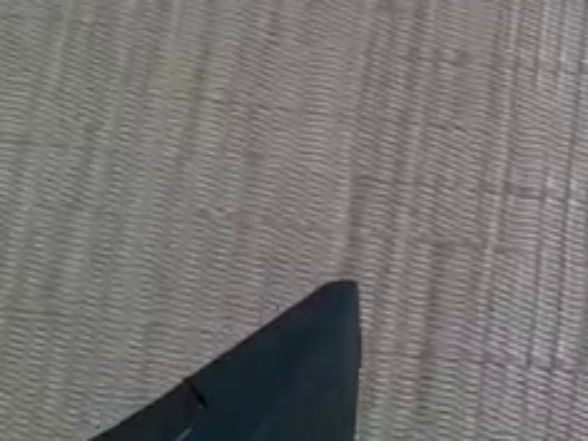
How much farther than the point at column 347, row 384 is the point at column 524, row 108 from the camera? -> about 54 mm
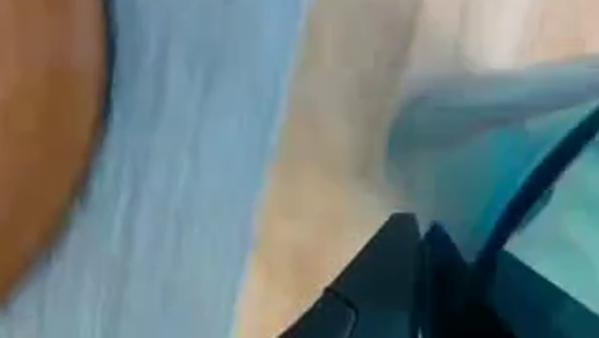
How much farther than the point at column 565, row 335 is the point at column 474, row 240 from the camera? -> about 26 mm
